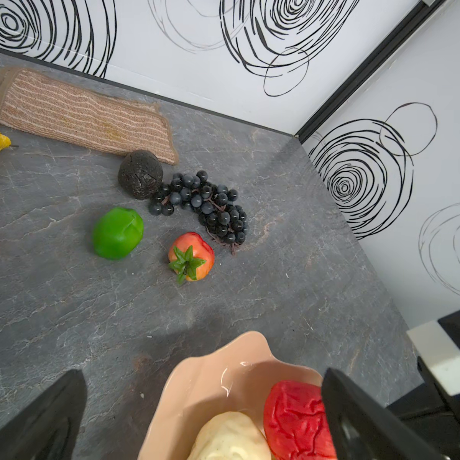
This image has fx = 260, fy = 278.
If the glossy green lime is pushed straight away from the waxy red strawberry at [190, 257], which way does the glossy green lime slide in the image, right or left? left
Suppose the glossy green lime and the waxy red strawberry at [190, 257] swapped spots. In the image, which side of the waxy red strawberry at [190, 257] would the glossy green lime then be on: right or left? right
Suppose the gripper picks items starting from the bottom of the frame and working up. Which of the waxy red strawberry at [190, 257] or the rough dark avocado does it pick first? the waxy red strawberry
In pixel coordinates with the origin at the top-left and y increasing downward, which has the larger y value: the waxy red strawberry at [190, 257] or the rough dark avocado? the waxy red strawberry
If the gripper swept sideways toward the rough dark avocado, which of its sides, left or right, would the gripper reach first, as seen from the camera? right
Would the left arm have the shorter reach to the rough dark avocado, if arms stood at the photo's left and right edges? yes
